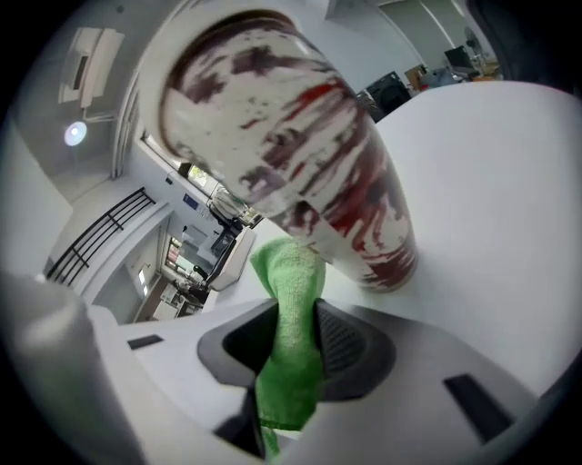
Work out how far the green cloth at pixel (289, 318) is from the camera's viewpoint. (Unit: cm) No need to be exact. 9 centimetres
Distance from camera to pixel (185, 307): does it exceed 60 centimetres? yes
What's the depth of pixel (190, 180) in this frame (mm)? 3011 millimetres
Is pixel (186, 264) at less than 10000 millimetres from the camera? yes
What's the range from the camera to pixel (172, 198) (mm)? 3027 millimetres
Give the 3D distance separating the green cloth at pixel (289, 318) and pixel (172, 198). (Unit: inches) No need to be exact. 183 inches
